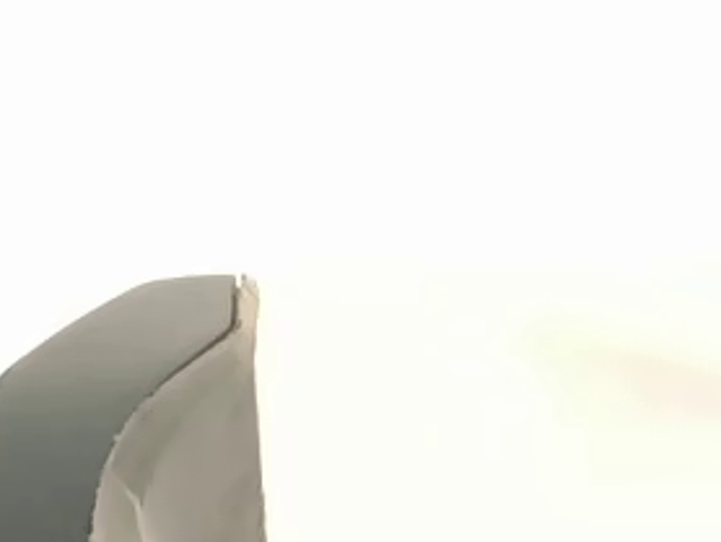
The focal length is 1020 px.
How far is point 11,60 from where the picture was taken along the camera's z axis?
0.250 metres

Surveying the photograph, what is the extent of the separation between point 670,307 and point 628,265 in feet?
0.045

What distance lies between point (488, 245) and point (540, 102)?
0.112 feet

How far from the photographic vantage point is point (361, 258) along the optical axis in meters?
0.250

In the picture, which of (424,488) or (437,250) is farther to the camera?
(424,488)

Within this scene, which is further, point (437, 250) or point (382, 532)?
point (382, 532)

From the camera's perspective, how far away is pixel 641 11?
0.224 m

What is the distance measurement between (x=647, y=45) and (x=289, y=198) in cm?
8.5

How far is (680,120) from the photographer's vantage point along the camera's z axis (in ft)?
0.750

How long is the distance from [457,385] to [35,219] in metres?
0.118

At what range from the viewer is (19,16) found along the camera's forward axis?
0.808ft

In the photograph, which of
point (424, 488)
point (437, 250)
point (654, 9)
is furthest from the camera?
point (424, 488)

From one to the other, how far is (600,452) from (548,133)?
0.080 meters

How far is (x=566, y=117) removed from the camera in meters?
0.232

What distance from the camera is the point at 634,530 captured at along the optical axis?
0.853 feet

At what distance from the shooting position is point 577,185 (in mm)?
236

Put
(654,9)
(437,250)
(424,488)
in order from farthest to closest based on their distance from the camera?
(424,488), (437,250), (654,9)

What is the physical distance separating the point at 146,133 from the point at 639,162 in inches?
4.52

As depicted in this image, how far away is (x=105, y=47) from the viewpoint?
24.5cm

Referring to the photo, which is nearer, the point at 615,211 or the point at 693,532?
the point at 615,211

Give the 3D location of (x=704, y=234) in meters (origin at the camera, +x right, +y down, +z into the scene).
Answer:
(0.075, -0.007, 0.235)

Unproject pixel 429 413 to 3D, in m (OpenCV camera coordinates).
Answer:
(0.017, 0.037, 0.260)

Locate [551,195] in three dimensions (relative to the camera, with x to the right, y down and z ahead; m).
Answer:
(0.042, -0.016, 0.238)
